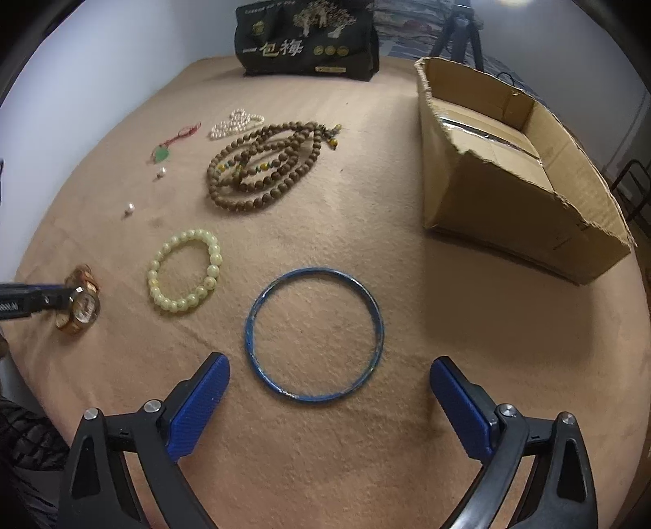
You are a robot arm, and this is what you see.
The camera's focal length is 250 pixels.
Pixel column 232, row 456 is how far from the camera (inches)?
=> 3.8 inches
If I'm looking through this camera, how far away is pixel column 261, row 196 (inches)?
=> 6.4 inches
Which is farther out, pixel column 182, row 350 or pixel column 484, row 173?
=> Pixel column 182, row 350
Tell me how far into the scene pixel column 347, row 71 sits, measured from the camera. Report lengths in inches.
=> 10.6 inches
Guess how far pixel column 371, row 440 is from the lens. Report lengths in inches.
=> 4.0 inches
depth of pixel column 322, row 247
Report lengths in inches.
=> 5.7 inches
Estimate the real-world distance between pixel column 232, row 456 and pixel column 347, row 71. Report lengths in inches.
=> 17.2 inches
